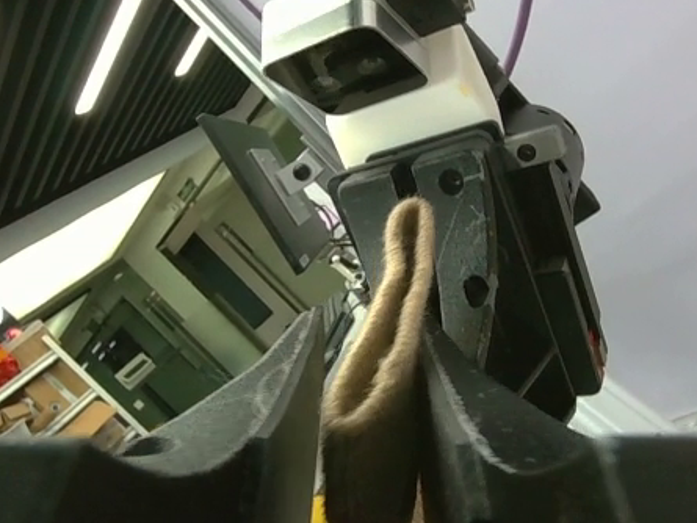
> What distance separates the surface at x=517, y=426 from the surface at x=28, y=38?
328.7 centimeters
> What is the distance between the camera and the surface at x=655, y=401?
79.3 centimeters
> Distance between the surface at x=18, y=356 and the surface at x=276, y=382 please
398.9 centimeters
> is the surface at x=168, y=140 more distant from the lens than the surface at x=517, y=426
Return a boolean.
true
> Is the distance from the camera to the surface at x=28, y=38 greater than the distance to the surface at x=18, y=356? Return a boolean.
false
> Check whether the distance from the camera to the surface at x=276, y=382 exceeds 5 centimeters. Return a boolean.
true
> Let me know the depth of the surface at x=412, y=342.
12.0 centimeters
